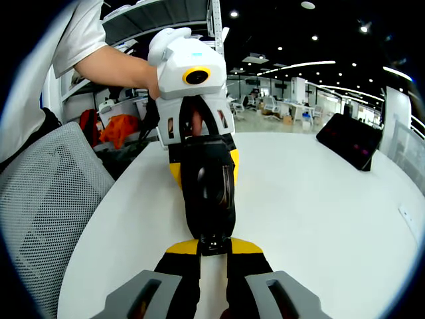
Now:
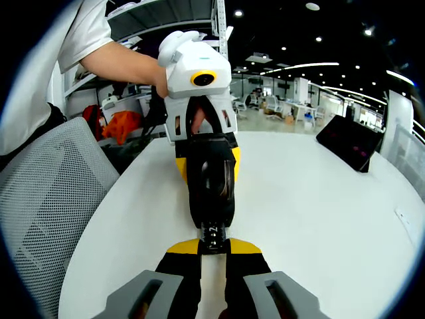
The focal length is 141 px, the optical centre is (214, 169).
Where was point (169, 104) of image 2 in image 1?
[161, 105]
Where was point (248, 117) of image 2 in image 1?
[246, 118]
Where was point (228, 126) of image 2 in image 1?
[224, 127]
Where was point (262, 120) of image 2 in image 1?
[260, 121]
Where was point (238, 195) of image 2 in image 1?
[237, 199]
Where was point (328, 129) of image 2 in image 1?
[328, 128]
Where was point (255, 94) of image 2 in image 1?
[253, 95]
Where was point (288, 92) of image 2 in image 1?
[285, 91]
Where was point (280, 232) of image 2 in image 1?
[283, 237]
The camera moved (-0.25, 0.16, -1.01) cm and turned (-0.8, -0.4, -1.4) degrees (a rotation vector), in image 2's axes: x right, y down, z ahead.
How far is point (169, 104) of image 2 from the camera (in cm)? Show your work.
Same point in image 1: (161, 105)
Lens distortion: too large to triangulate
Depth by eye: about 16.3 cm
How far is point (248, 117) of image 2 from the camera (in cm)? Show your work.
Same point in image 1: (246, 118)
Lens distortion: small
Without the rotation = (246, 118) rotated by (0.8, 0.4, 1.4) degrees = (248, 116)
Shift in y = 116 - 117 = -1 px, too small to triangulate
Depth by eye: about 379.4 cm
